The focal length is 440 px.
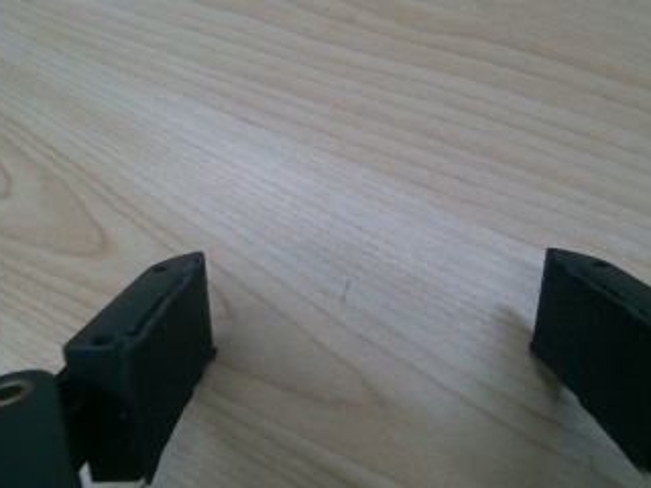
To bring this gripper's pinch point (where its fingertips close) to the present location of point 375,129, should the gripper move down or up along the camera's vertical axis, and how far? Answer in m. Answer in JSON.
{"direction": "up", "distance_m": 0.042}

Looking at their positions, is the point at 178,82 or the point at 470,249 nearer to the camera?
the point at 470,249

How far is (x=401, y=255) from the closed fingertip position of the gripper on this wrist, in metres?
0.009

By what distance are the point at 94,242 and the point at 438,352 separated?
0.093 meters

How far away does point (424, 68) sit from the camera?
150 mm

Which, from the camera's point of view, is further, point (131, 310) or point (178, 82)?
point (178, 82)

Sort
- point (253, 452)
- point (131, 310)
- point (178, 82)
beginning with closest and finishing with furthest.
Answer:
point (131, 310) < point (253, 452) < point (178, 82)

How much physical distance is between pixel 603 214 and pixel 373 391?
0.265 feet

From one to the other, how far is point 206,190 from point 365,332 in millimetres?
61

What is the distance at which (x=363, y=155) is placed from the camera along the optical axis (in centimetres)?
13.2

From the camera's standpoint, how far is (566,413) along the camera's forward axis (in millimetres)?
95

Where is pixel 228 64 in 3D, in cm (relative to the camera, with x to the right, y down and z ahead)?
(-3.3, -6.2, 15.3)

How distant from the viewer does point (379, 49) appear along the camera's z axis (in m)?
0.155

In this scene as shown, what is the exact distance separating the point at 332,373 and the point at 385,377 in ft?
0.040

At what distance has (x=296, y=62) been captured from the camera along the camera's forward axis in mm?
153

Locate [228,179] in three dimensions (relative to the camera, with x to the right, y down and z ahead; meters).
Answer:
(-0.028, -0.019, 0.129)

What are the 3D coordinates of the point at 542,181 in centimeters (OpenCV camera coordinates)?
(6.3, -1.8, 12.6)

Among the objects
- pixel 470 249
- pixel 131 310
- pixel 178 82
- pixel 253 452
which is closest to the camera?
pixel 131 310

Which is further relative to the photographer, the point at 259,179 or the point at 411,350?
the point at 259,179

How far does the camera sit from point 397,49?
0.155 m

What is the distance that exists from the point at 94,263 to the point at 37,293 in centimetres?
1.5

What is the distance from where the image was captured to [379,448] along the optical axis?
0.305 ft

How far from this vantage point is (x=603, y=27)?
159 mm

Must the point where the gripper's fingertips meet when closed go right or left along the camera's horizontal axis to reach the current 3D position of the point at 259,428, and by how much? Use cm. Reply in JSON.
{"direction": "left", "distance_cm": 2.6}

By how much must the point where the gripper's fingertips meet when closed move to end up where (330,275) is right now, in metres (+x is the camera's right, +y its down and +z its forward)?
(-0.010, 0.002, 0.001)

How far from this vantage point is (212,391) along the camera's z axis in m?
0.100

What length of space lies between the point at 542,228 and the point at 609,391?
5.9 cm
